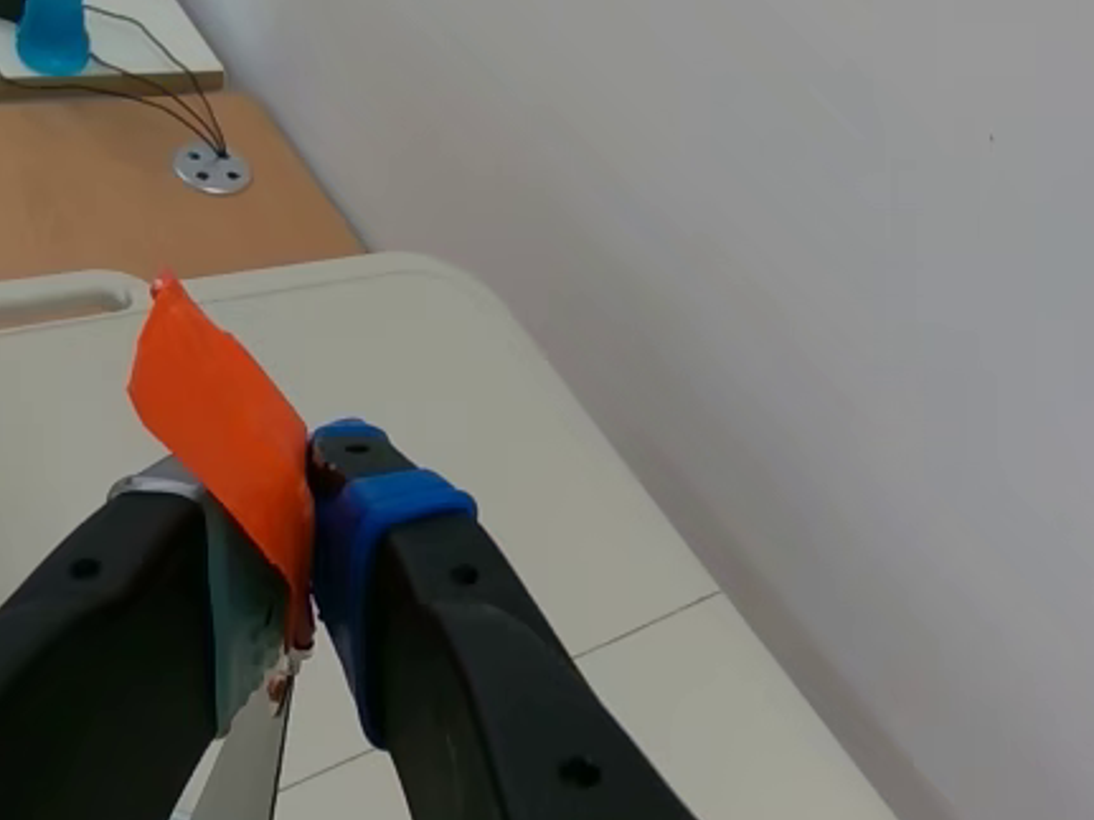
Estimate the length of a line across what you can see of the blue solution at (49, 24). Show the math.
Physical size ≈ 6.1 cm
Edge pixels: (19, 24), (85, 24)
Size in the image = 85 − 19 = 66 px
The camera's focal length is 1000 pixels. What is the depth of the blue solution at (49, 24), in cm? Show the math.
Depth = focal length × physical size ÷ size in the image = 1000 × 6.1 ÷ 66 = 92.4 cm
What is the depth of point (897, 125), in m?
0.53
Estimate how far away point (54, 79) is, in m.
0.95
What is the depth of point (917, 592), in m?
0.58
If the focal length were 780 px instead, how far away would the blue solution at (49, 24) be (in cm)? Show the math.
Depth = focal length × physical size ÷ size in the image = 780 × 6.1 ÷ 66 = 72.1 cm
